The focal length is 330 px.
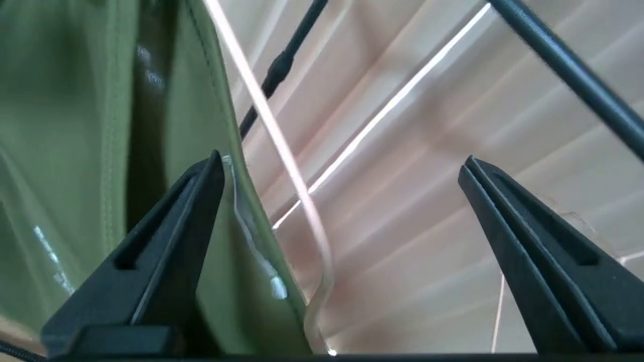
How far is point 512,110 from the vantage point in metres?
0.506

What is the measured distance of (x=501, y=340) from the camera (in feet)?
2.236

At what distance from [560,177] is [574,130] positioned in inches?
3.02

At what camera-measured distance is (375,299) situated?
87.6cm

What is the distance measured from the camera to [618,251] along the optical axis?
495 mm

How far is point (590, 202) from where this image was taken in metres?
0.492

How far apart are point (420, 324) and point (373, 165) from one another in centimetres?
42.4

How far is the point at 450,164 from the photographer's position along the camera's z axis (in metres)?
0.605

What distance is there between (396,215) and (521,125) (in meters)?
0.311

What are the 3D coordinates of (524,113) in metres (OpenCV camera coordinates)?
(0.313, -0.105, 0.497)

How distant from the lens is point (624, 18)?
0.395 m

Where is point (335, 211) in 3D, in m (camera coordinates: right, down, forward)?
(0.038, 0.078, 0.842)

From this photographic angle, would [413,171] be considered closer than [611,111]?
No

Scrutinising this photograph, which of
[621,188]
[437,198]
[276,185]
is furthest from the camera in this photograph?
[276,185]

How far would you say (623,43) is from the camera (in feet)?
1.321

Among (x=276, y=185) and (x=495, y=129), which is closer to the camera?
(x=495, y=129)

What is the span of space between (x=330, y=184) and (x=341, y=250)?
0.647 feet

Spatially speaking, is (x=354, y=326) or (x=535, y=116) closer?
(x=535, y=116)

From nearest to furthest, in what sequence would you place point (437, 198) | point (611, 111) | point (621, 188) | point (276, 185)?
point (611, 111) → point (621, 188) → point (437, 198) → point (276, 185)

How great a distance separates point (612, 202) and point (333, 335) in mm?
851

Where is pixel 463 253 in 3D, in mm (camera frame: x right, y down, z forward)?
(290, 147, 661)

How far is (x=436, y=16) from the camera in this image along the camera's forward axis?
517mm

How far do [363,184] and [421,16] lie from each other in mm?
360
